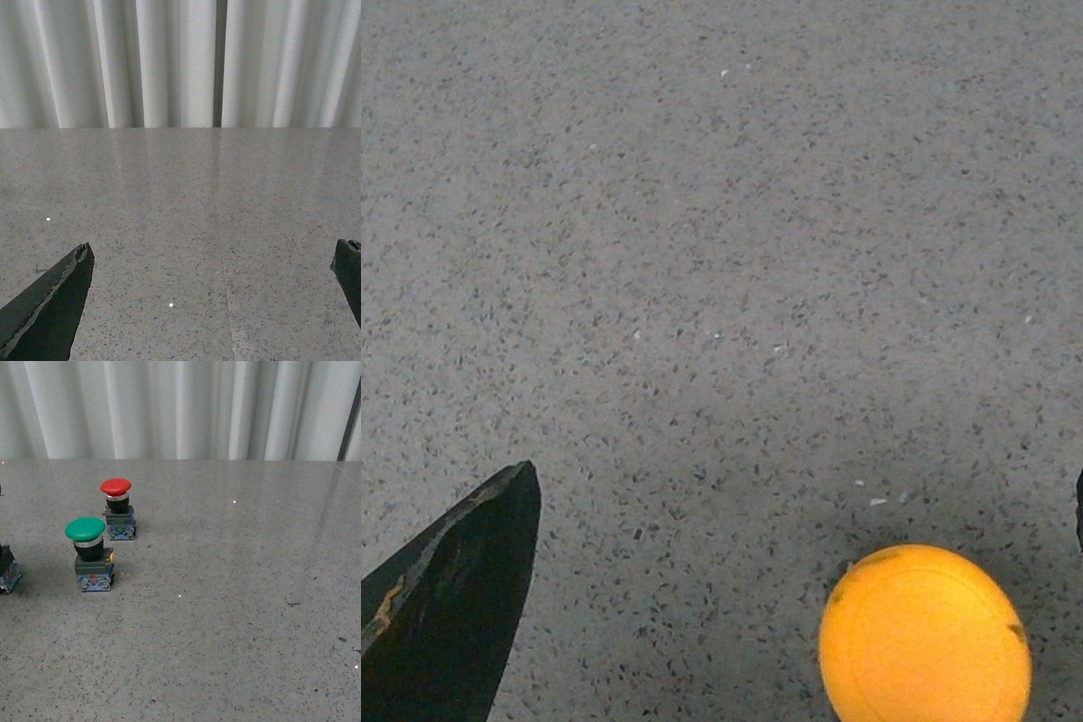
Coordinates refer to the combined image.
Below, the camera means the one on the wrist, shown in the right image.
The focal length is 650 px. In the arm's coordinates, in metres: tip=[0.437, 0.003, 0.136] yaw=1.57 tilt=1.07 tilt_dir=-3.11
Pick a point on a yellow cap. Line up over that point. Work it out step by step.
Yellow cap: pixel (925, 635)
Where the gripper would land: (785, 586)
Offset right in the image ≈ 0.023 m
Offset up in the image ≈ -0.022 m
Image right, in the arm's axes = (cos(yaw), sin(yaw)) = (cos(1.57), sin(1.57)) = (0.001, 1.000)
Image up, in the arm's axes = (-sin(yaw), cos(yaw)) = (-1.000, 0.001)
Move = offset right × image right + offset up × image up = 0.023 × (0.001, 1.000) + (-0.022) × (-1.000, 0.001) = (0.022, 0.023) m
Goal = tip + move = (0.437, 0.003) + (0.022, 0.023) = (0.459, 0.026) m
Distance to move = √(0.022² + 0.023²) = 0.032 m
Lined up to begin with (within 0.02 m)? 0.032 ≥ 0.02, so no
